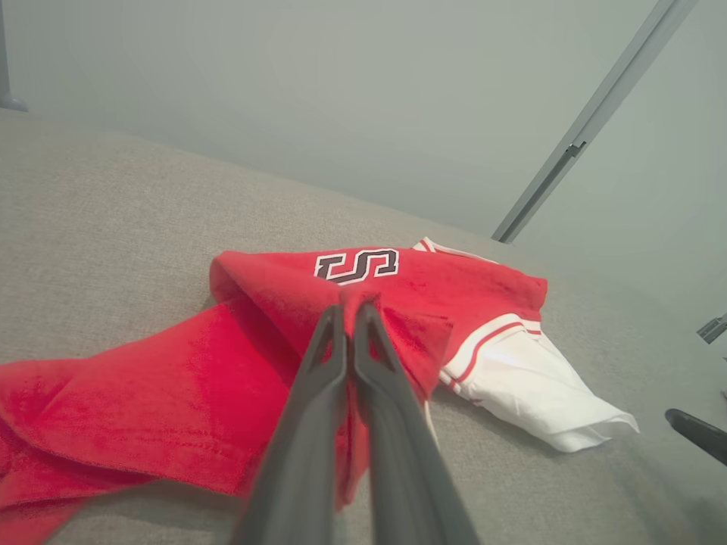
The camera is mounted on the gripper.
Please report the distance between the lens and the point at [77, 172]. Reply in plain English. Answer: I'd say 275 millimetres.
Can you tell how far the point at [81, 331] is from the camera? Reply in plain English. Answer: Estimated at 183 millimetres.
distance camera the point at [522, 68]
Reply in plain English. Answer: The camera is 615 millimetres from the point at [522, 68].
How far apart are the point at [572, 299] and the point at [81, 331] in real space, point to point? Reply in plain English. Answer: About 471 millimetres apart.
Please determine how far apart the point at [697, 317] and the point at [676, 253] are. Reply in plain English. Answer: I get 334 millimetres.
The point at [572, 299] — depth? Reply in plain English. Answer: Close to 447 millimetres.
